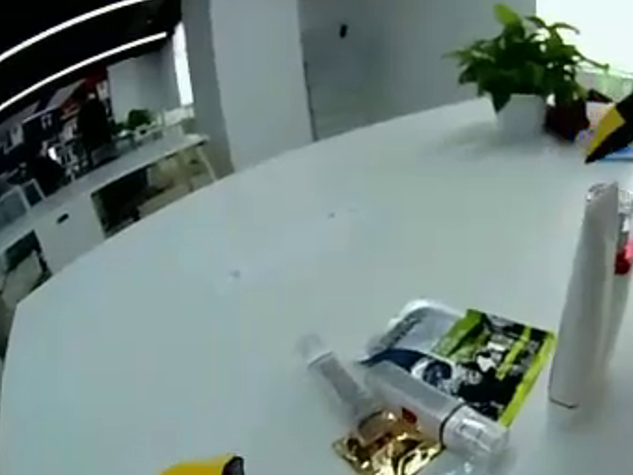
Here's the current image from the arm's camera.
Can you see the gold square? Yes or no? Answer: Yes.
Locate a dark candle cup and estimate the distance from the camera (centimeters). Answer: No dark candle cup in this image.
Give the pixel coordinates of a white oval table. Answer: (250, 261)
Is the separation between the potted plant at pixel (529, 58) and the camera under 200 centimetres? Yes or no? Answer: Yes.
